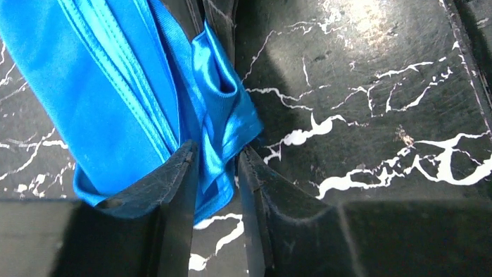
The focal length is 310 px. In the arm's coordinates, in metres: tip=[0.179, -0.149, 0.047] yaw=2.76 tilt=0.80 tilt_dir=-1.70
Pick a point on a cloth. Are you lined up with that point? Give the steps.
Cloth: pixel (139, 90)
Going straight down, the gripper lands at: (216, 146)
Gap right in the image ≈ -0.054 m
Gap up in the image ≈ 0.026 m
Image right, in the arm's axes = (cos(yaw), sin(yaw)) = (cos(2.76), sin(2.76)) = (-0.928, 0.372)
Image up, in the arm's axes = (-sin(yaw), cos(yaw)) = (-0.372, -0.928)
Move = gap right × image right + gap up × image up = -0.054 × (-0.928, 0.372) + 0.026 × (-0.372, -0.928) = (0.040, -0.044) m
Target = tip + move = (0.179, -0.149) + (0.040, -0.044) = (0.219, -0.193) m
Distance to move = √(0.040² + (-0.044)²) = 0.059 m
Lined up (within 0.02 m)? 0.059 ≥ 0.02, so no
